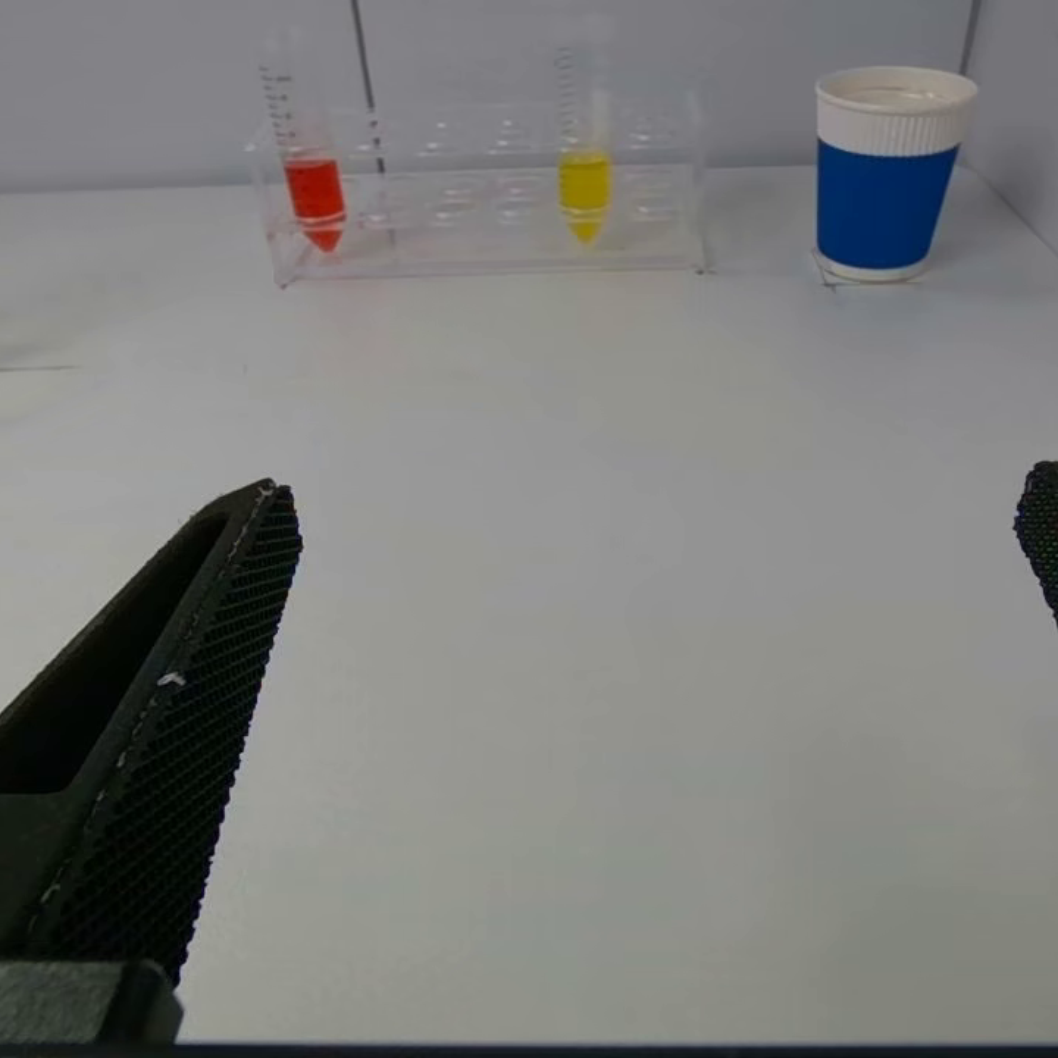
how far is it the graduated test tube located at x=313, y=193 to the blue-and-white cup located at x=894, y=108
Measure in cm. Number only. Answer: 29.5
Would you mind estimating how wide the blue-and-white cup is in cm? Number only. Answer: 6.4
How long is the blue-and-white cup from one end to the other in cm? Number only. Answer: 10.8
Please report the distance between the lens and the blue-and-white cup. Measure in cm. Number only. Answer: 44.3
